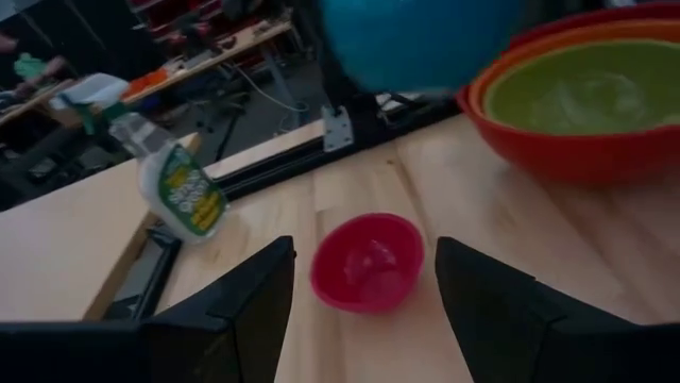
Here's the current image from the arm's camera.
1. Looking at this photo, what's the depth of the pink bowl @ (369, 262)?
about 377 millimetres
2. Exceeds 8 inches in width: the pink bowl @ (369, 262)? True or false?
false
